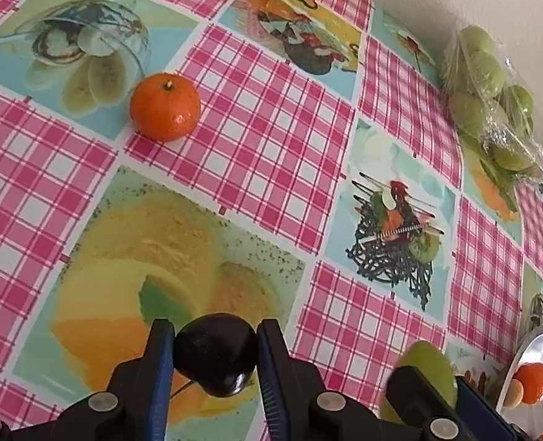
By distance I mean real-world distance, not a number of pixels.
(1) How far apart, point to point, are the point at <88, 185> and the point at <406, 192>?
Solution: 8.6 inches
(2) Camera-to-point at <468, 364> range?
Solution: 10.0 inches
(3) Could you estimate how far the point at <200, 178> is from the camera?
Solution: 7.8 inches
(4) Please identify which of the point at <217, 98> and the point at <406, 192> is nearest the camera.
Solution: the point at <217, 98>
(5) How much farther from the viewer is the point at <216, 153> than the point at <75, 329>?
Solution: 2.5 inches
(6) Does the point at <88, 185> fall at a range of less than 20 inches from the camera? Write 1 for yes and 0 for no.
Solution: 1
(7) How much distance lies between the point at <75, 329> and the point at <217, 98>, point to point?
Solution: 6.1 inches
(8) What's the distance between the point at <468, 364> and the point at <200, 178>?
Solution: 9.5 inches
